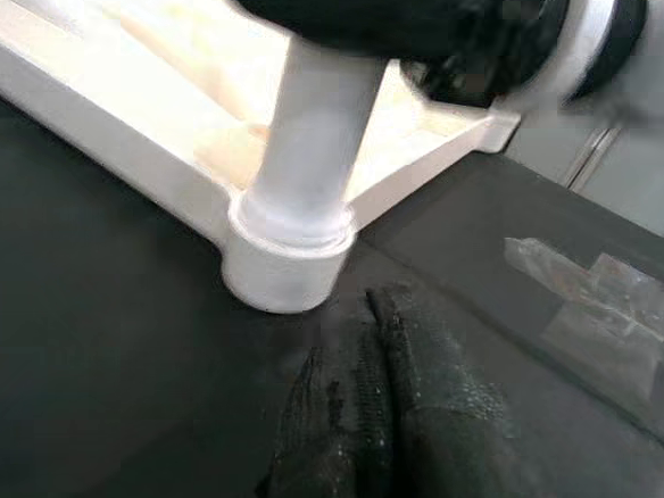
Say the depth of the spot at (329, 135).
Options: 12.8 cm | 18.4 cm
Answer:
18.4 cm
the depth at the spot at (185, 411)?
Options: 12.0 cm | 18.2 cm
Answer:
18.2 cm
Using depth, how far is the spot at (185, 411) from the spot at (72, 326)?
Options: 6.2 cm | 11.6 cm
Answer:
6.2 cm
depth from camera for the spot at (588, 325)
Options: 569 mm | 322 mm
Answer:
322 mm
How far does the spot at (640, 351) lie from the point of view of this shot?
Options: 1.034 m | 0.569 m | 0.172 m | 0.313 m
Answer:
0.313 m
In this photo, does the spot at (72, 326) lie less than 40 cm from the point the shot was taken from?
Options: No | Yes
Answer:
Yes
